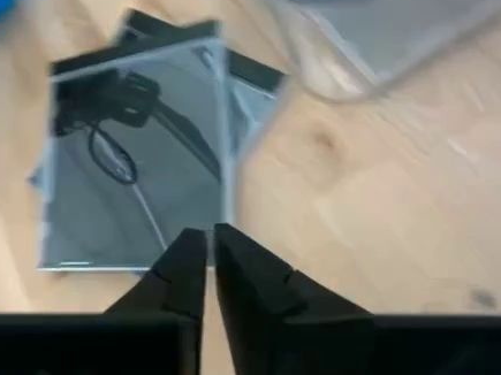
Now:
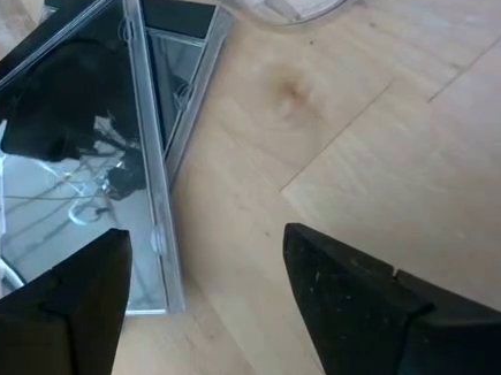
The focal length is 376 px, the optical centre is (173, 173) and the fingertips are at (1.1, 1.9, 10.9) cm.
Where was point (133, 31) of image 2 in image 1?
[220, 73]
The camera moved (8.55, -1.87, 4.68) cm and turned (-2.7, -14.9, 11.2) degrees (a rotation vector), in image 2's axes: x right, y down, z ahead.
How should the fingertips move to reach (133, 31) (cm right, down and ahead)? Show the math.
In image 1: (220, 73)
Lens distortion: small
With the camera's turn undone = (220, 73) rotated by (2.7, 14.9, -11.2) degrees = (301, 29)
Parallax in x = 301 - 133 = 168 px
Pixels from centre = 301 - 173 = 128 px
Depth = (focal length * move right - pixels from centre * move ahead) / parallax = (376 * 8.55 - 128 * 4.68) / 168 = (3214.8 - 599.04) / 168 = 2615.76 / 168 = 15.6 cm
Right of the camera = (x - centre x) * depth / focal length = (133 - 173) * 15.6 / 376 = -1.7 cm
Down from the camera = (y - centre y) * depth / focal length = (31 - 173) * 15.6 / 376 = -5.9 cm
From the fingertips = (right, down, depth) - fingertips = (-1.7, -5.9, 15.6) - (1.1, 1.9, 10.9) = (-2.8, -7.8, 4.7) cm
Is that point where the fingertips would close? no
